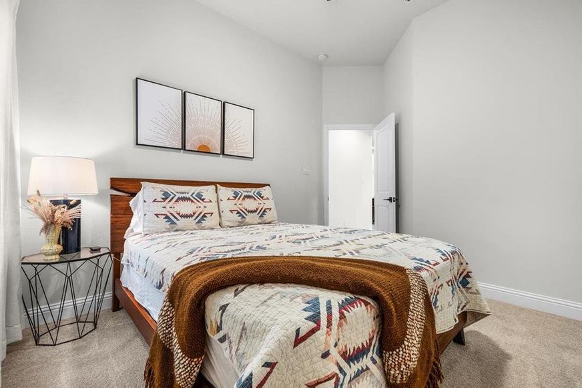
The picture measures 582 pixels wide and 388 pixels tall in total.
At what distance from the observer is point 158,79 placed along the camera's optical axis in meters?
2.60

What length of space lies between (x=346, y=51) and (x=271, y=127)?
61.7 inches

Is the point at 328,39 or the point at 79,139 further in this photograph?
the point at 328,39

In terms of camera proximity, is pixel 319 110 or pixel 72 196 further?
pixel 319 110

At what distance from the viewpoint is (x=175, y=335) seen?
965mm

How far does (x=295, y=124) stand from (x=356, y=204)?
8.93 ft

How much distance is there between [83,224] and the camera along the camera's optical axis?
2.21 m

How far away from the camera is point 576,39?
214 cm

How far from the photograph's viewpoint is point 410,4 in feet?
9.53

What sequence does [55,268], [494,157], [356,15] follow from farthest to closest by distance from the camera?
1. [356,15]
2. [494,157]
3. [55,268]

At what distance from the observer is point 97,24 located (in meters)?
2.25

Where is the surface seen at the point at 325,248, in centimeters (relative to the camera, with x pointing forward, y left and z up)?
(148, -19, -29)

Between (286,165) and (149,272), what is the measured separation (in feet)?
8.41

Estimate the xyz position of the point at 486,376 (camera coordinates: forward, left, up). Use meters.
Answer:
(1.45, -1.04, -0.97)

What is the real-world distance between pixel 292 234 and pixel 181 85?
195 cm

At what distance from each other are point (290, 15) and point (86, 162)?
2595 millimetres

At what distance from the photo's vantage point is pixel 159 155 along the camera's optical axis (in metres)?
2.62

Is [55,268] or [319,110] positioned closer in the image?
[55,268]

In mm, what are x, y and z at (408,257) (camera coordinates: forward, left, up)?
(1305, -565, -305)

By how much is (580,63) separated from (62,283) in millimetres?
4440

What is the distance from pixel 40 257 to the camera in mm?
1817

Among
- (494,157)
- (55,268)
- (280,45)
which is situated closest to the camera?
(55,268)

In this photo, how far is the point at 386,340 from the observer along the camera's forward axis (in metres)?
0.83
